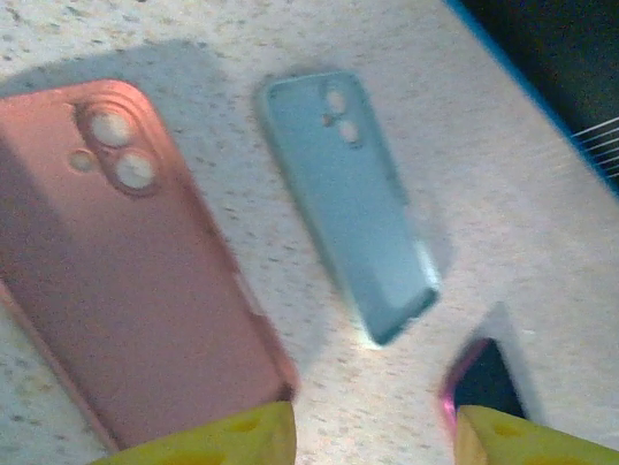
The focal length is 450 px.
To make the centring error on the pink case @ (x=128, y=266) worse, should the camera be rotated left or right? right
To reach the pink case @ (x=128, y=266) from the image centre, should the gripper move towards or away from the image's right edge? away from
